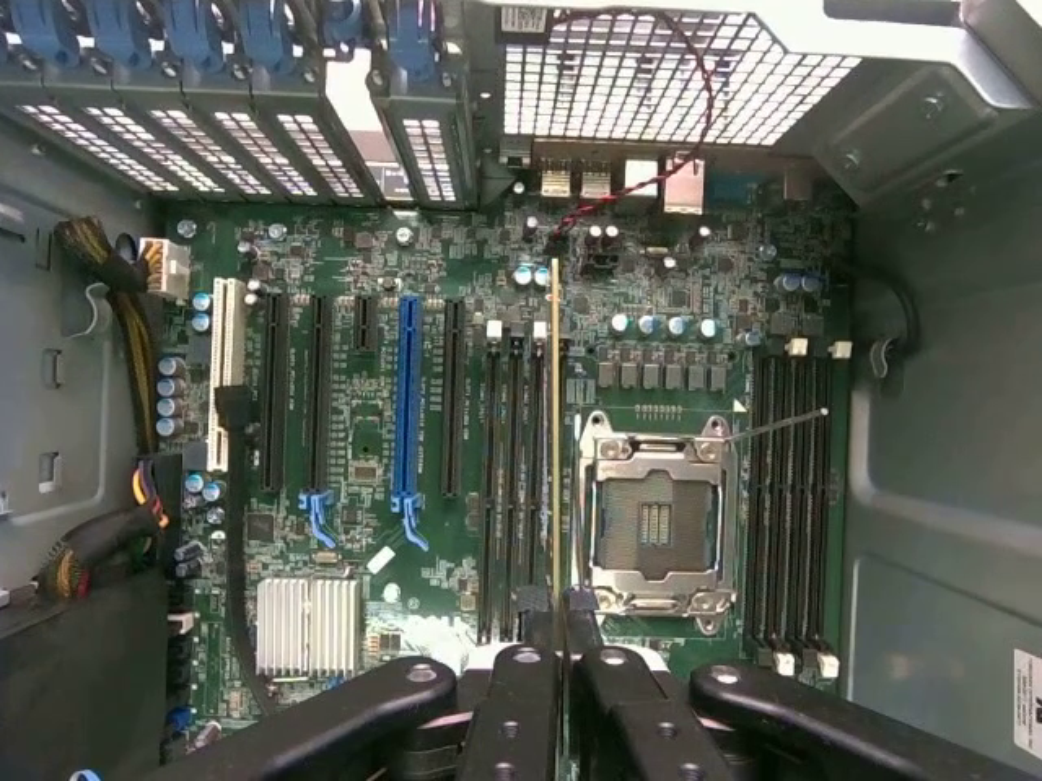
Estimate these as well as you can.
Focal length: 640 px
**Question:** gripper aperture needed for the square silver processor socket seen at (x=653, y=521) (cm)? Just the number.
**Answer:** 7.4

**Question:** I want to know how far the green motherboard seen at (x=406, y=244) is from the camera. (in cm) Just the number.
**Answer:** 29.8

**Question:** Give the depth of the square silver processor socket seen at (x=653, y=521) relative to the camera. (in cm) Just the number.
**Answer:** 29.9

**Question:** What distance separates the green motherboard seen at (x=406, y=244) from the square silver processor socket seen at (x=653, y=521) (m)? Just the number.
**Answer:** 0.173

